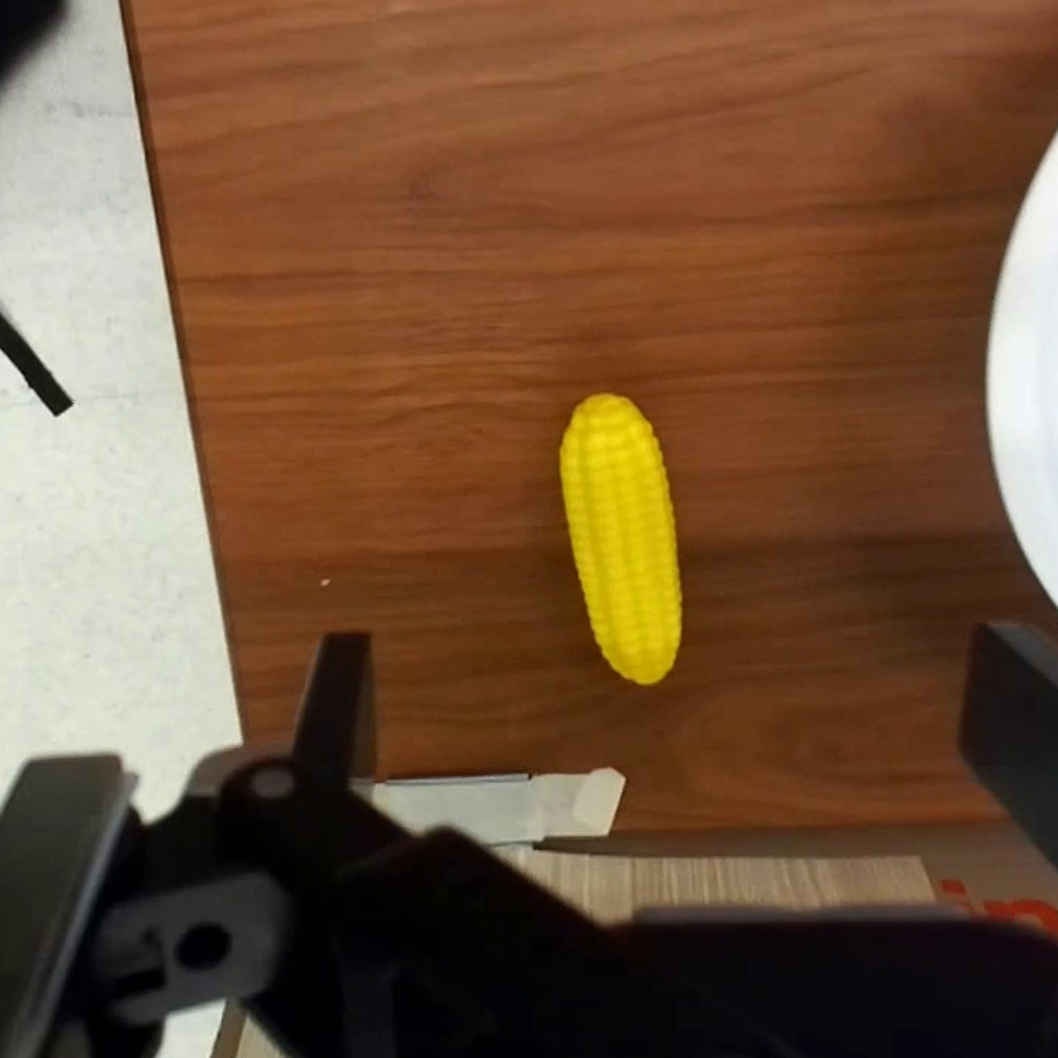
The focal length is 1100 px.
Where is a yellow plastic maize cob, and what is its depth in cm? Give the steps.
Pixel: (608, 454)
Opposite edges: (573, 547), (673, 531)
Size in pixels = sqrt((673 - 573)^2 + (547 - 531)^2) = 101 px
Actual size: about 2.9 cm
Depth = focal length * actual size / size in pixels = 1100 * 2.9 / 101 = 31.6 cm
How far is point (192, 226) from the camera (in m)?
0.331
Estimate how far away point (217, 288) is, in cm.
33.7
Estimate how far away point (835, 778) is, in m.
0.375
